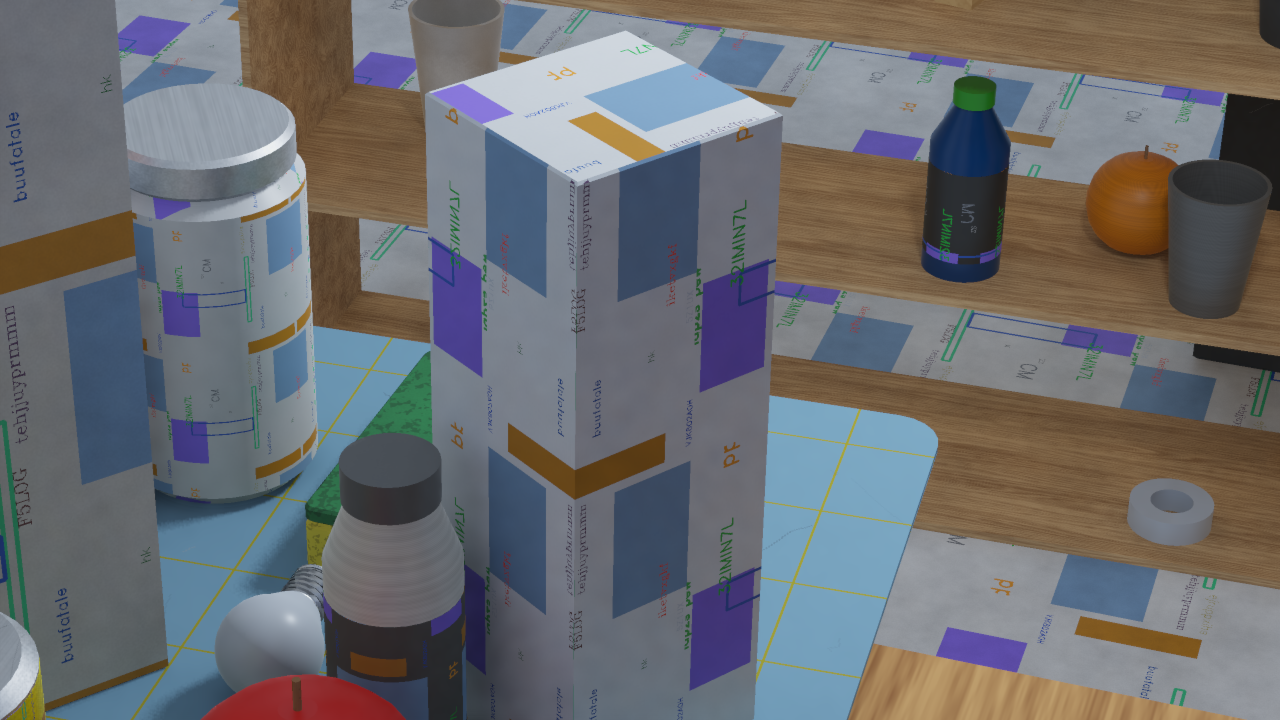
The depth of the box at (604, 379) is 0.816 meters.
The depth of the bottle at (396, 580) is 0.849 meters.
The depth of the bulb at (274, 633) is 0.910 meters.
